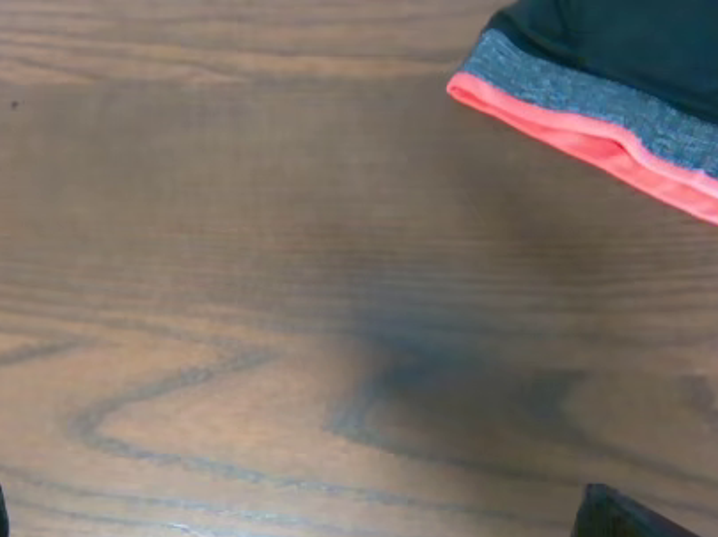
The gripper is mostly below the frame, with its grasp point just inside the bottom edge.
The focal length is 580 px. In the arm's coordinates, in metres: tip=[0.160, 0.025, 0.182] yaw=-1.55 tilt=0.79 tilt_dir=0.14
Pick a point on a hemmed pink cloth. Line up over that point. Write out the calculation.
Hemmed pink cloth: pixel (587, 139)
Spot straight below the gripper: (336, 528)
Offset right in the image ≈ 0.144 m
Offset up in the image ≈ 0.207 m
Image right, in the arm's axes = (cos(yaw), sin(yaw)) = (cos(-1.55), sin(-1.55)) = (0.021, -1.000)
Image up, in the arm's axes = (-sin(yaw), cos(yaw)) = (1.000, 0.021)
Move = offset right * image right + offset up * image up = 0.144 * (0.021, -1.000) + 0.207 * (1.000, 0.021) = (0.210, -0.140) m
Goal = tip + move = (0.160, 0.025) + (0.210, -0.140) = (0.370, -0.115) m
Distance to move = sqrt(0.210^2 + (-0.140)^2) = 0.252 m
Lined up before the move (within 0.02 m)? 0.252 >= 0.02, so no
